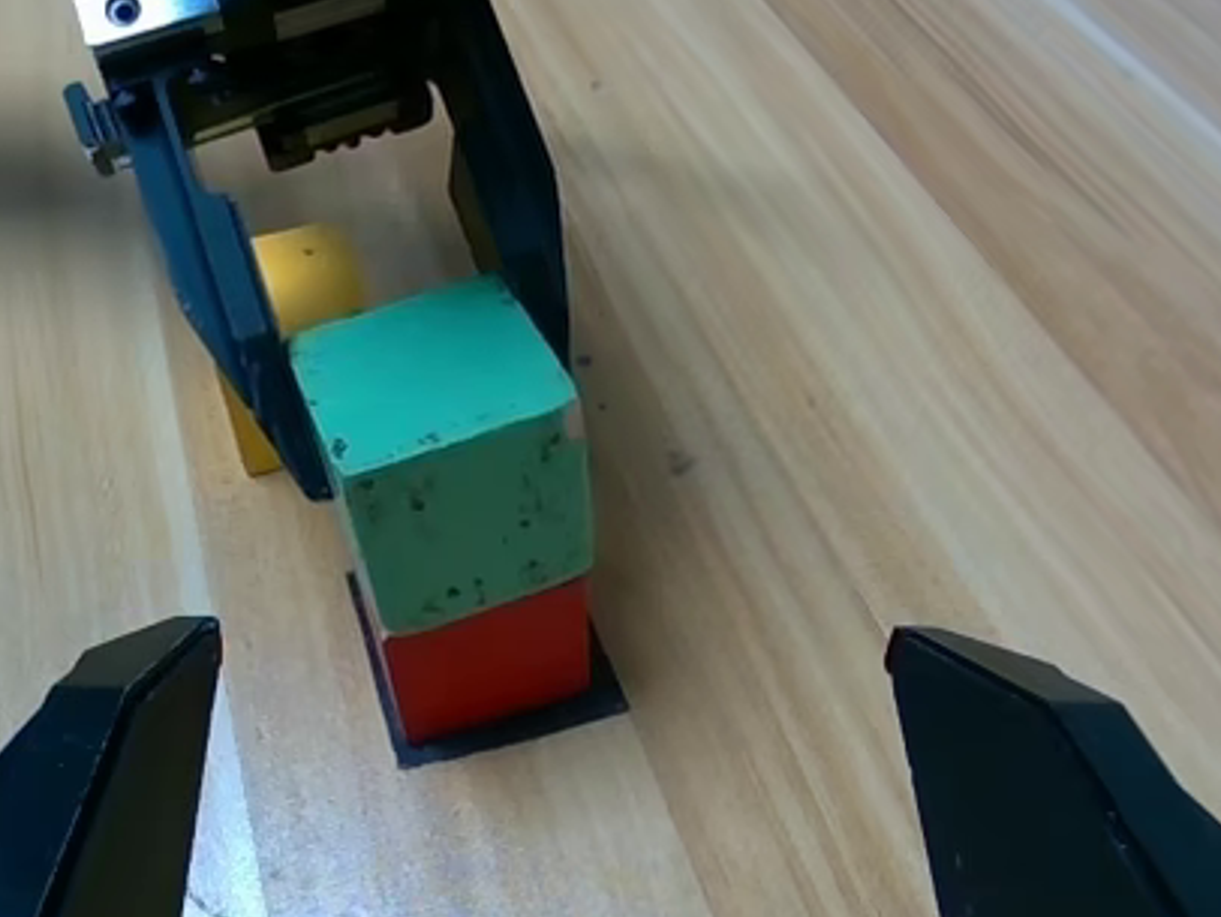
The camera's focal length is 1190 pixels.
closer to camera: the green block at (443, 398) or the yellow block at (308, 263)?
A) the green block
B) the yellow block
A
